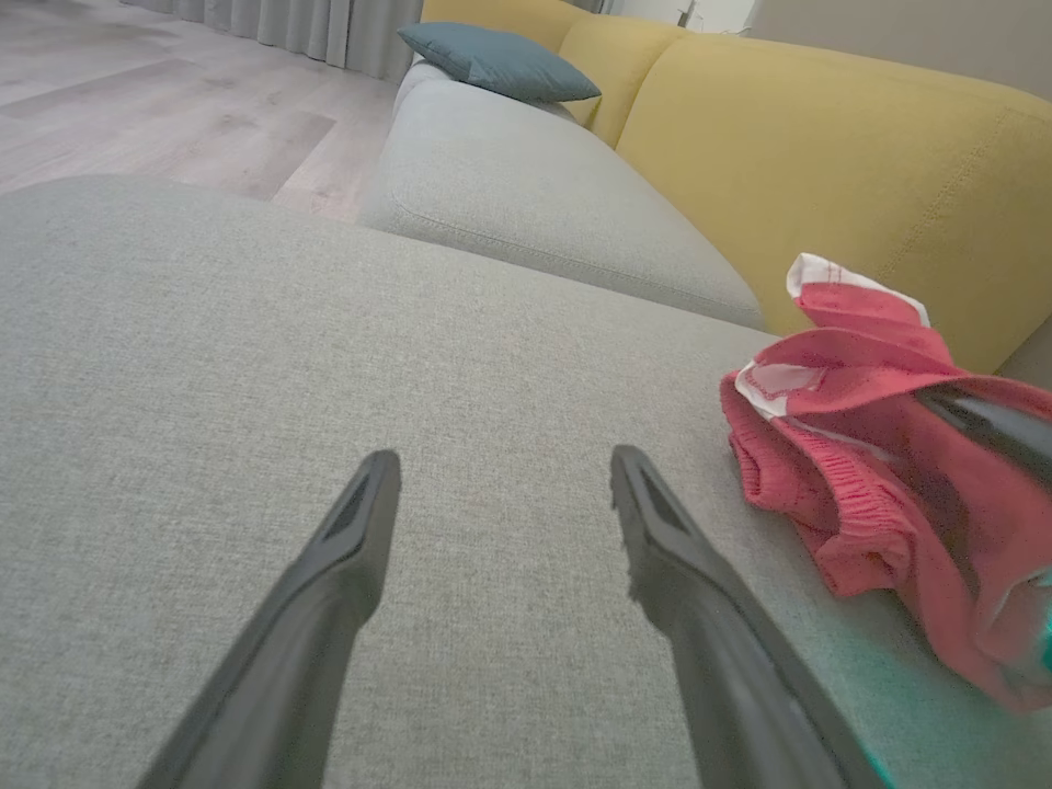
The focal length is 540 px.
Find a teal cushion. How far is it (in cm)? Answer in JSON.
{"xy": [502, 61], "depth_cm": 151.3}
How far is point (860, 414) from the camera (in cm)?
23.3
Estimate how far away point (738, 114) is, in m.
0.99
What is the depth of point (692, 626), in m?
0.07
